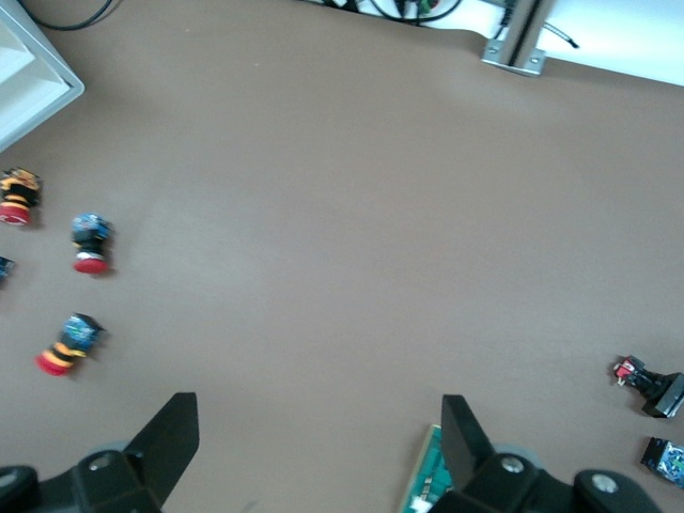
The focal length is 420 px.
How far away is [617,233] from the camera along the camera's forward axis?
1.675 ft

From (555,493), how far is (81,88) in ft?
2.543

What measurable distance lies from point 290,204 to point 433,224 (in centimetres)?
19.2

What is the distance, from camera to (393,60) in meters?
0.600

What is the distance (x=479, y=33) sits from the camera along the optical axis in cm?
59.7

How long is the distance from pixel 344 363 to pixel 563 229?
32.1 cm

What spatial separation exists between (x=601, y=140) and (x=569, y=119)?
5.0 centimetres

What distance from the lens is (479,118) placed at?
565 millimetres

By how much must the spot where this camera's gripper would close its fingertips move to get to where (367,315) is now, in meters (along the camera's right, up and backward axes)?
(0.037, -0.006, -0.351)

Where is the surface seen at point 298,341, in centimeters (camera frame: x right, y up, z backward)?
(-5.8, -10.0, -51.5)

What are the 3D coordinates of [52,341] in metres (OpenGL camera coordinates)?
(-0.388, -0.107, -0.545)

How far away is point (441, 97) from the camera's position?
1.897 feet

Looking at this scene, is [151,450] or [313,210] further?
[313,210]

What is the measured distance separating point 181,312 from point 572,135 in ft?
1.859

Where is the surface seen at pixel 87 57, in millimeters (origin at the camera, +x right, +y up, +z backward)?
(-413, 326, -657)

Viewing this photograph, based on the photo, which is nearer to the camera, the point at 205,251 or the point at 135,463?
the point at 135,463

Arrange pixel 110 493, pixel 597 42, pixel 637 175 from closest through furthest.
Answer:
pixel 110 493 < pixel 637 175 < pixel 597 42

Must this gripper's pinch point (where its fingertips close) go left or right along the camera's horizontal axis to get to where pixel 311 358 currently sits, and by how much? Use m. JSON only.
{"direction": "left", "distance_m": 0.031}

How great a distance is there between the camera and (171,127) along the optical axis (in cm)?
60.9

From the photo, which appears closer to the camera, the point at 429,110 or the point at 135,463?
the point at 135,463

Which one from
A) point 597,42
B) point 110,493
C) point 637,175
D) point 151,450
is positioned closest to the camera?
point 110,493

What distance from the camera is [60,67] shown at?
595 mm

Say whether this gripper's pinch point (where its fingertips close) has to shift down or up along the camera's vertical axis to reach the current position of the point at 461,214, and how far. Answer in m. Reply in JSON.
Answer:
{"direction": "up", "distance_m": 0.123}

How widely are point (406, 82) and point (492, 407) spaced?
1.465ft

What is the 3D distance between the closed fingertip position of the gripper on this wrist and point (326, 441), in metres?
0.352

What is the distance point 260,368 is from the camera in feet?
1.677

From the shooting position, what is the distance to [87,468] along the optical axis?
0.103 meters
